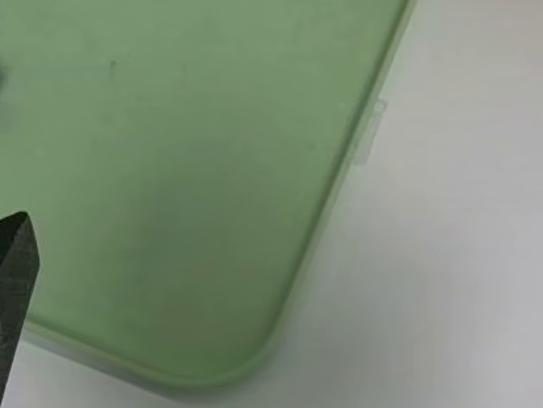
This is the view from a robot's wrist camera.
how far away is the spot at column 395, row 155 from the camera in this shot
Give it in centimeters. A rough figure will do. Don't use digits.
Answer: Thirty-four centimetres
Let me check the distance from the spot at column 213, row 254 to the spot at column 450, row 3. Give it in centimeters. A rough figure will do. Don't use digits.
Answer: Fifteen centimetres
Give the depth of the spot at column 213, row 254 relative to the camera. Give it in centimeters. A rough figure will do. Don't use digits.
Answer: Thirty-three centimetres
